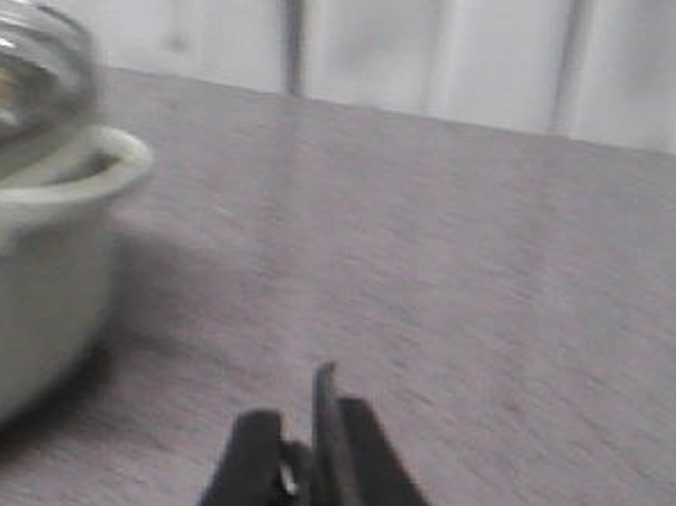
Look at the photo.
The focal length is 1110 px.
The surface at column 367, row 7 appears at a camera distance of 30.5 in.
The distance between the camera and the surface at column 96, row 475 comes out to 17.4 in.
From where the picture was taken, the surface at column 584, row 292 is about 23.2 in away.
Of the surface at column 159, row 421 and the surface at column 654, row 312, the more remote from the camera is the surface at column 654, row 312.
